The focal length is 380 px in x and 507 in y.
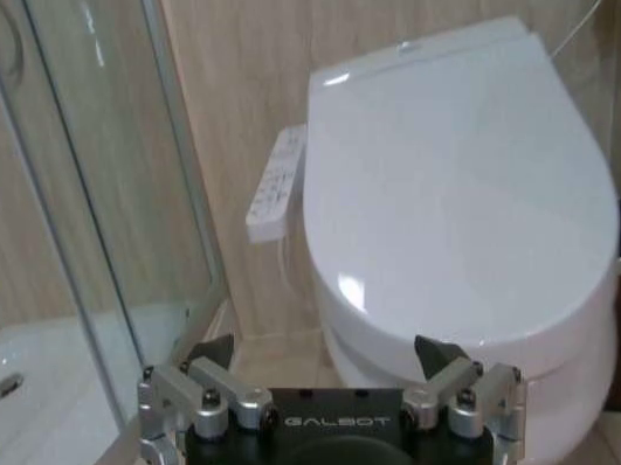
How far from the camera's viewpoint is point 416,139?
0.439 meters

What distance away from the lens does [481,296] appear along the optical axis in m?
0.294

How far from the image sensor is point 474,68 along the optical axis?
19.66 inches

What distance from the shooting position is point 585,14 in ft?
2.431

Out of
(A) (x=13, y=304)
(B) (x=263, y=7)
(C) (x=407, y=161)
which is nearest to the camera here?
(C) (x=407, y=161)

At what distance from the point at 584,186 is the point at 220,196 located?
0.762 meters

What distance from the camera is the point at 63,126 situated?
1.990 ft

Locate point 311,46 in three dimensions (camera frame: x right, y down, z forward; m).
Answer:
(0.002, -0.304, 0.814)

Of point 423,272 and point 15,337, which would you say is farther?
point 15,337

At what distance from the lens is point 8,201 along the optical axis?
100.0 centimetres

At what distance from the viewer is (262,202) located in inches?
20.68

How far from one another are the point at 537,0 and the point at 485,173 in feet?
1.799

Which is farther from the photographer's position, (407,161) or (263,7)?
(263,7)

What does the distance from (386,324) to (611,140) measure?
2.541 ft

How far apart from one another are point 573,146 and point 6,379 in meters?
1.341

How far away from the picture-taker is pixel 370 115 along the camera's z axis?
50.0cm

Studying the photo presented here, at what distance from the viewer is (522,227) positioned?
32.5 centimetres

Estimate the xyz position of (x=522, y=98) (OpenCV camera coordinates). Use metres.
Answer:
(0.242, -0.115, 0.433)

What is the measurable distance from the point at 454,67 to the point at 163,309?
0.678 metres

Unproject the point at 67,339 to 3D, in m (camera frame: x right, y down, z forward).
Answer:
(-0.706, 0.232, 1.090)

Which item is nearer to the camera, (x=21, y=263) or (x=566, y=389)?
(x=566, y=389)

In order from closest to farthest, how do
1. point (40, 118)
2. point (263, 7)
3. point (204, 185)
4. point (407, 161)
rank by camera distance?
point (407, 161)
point (40, 118)
point (263, 7)
point (204, 185)

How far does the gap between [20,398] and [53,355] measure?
0.387 feet
